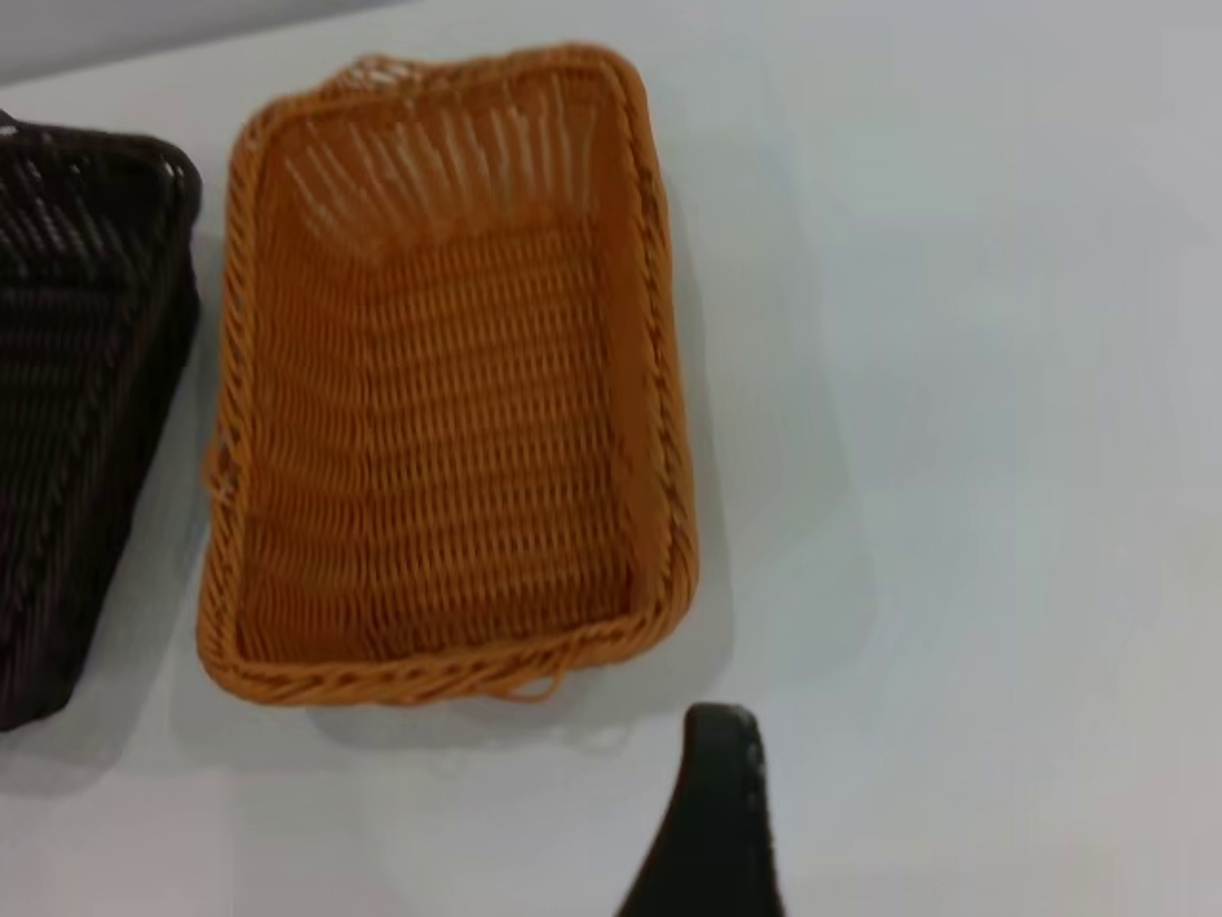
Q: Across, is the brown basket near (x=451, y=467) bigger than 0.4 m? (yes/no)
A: No.
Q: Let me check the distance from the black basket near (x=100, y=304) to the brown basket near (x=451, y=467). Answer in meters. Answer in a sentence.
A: My estimate is 0.233 m.
